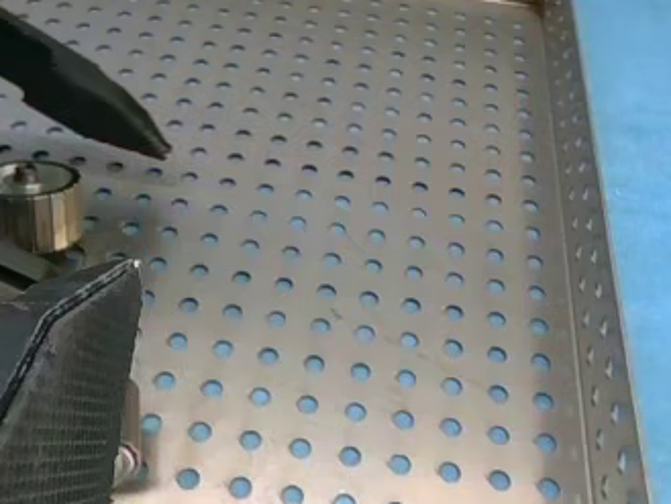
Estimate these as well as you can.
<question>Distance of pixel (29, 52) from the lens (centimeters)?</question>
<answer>Approximately 26.4 centimeters.</answer>
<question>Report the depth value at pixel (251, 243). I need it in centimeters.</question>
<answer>Approximately 29.1 centimeters.</answer>
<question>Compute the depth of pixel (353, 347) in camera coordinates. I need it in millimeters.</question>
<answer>Approximately 264 millimeters.</answer>
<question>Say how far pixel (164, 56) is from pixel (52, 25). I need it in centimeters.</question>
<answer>Approximately 5.8 centimeters.</answer>
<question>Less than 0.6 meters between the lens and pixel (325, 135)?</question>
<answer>Yes.</answer>
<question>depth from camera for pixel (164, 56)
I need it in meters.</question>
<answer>Approximately 0.359 meters.</answer>
